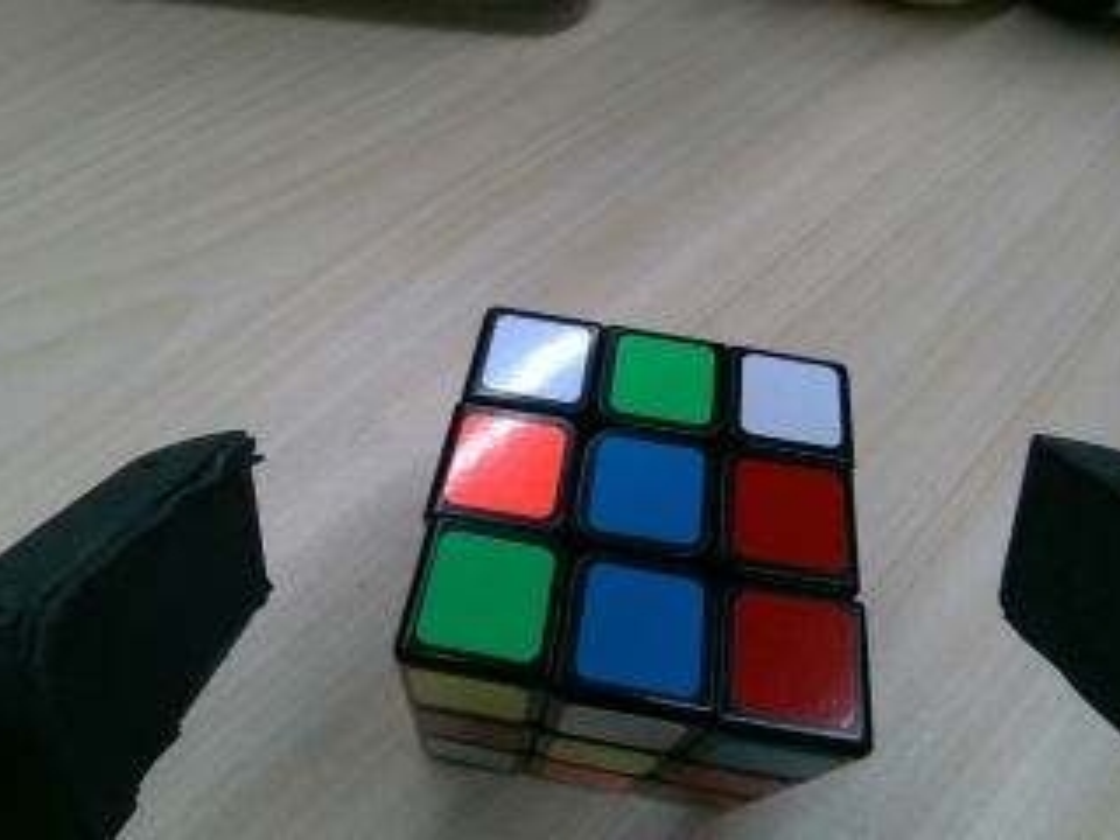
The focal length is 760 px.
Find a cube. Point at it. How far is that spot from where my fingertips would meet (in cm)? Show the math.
Where the fingertips would meet: pixel (628, 470), depth ~ 11.4 cm
Cube: pixel (638, 554), depth ~ 9.7 cm
Forward = object depth - fingertip depth = 9.7 - 11.4 = -1.7 cm
Right of the fingertips ~ 0.0 cm
Down from the fingertips ~ 1.0 cm
Distance = sqrt(forward**2 + right**2 + down**2) = sqrt((-1.7)**2 + 0.0**2 + 1.0**2) = 2.0 cm
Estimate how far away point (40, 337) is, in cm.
17.9
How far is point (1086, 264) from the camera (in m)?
0.214
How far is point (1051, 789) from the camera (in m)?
0.138
